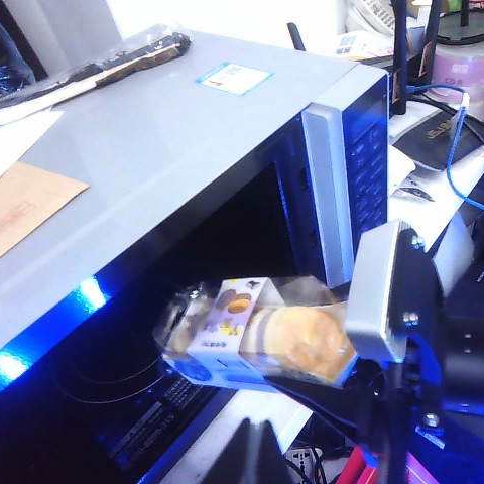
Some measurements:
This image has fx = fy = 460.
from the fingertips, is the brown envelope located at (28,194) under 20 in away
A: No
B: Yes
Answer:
B
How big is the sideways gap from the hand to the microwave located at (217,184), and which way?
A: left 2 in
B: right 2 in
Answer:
A
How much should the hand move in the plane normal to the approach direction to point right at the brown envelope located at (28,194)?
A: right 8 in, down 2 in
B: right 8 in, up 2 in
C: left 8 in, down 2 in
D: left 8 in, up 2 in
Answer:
C
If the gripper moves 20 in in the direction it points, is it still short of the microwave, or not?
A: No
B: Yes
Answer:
A
